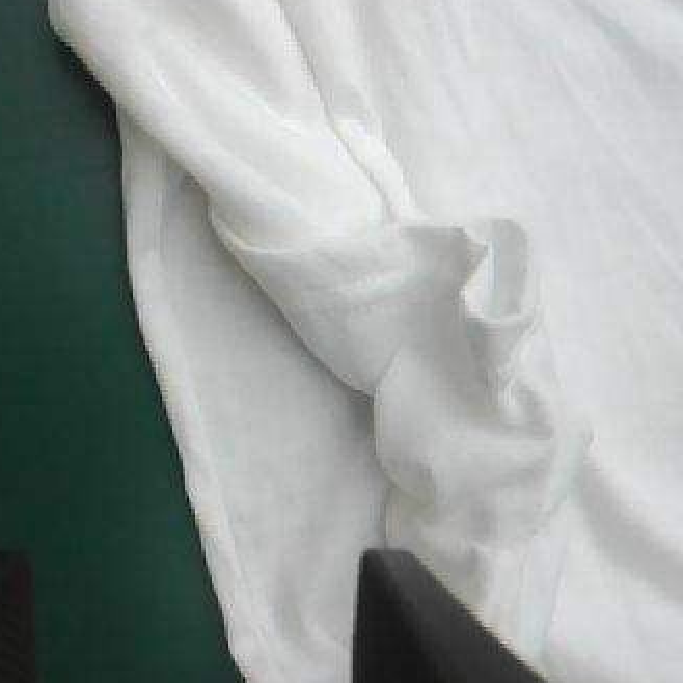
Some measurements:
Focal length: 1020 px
**Question:** Would the right arm have the shorter reach to the T-shirt at x=495, y=185, if arms stood at the photo's left and right edges?
A: no
B: yes
**Answer:** B

**Question:** From which side should air be blown at the sleeve at x=208, y=15 to move it away from the photo's middle, right or left?
A: left
B: right
**Answer:** B

